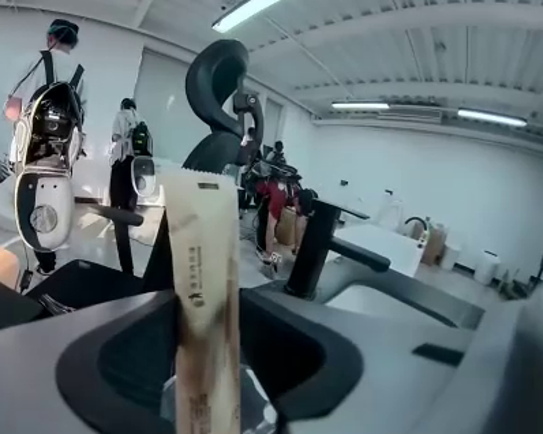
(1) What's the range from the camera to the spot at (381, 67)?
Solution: 2.73 m
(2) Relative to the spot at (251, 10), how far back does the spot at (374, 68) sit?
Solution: 1.36 m
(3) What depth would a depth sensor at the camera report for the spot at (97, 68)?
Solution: 1.68 m
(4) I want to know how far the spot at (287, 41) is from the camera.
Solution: 2.38 m
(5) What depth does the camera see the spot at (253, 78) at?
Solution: 3.47 m
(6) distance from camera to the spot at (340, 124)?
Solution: 4.99 m
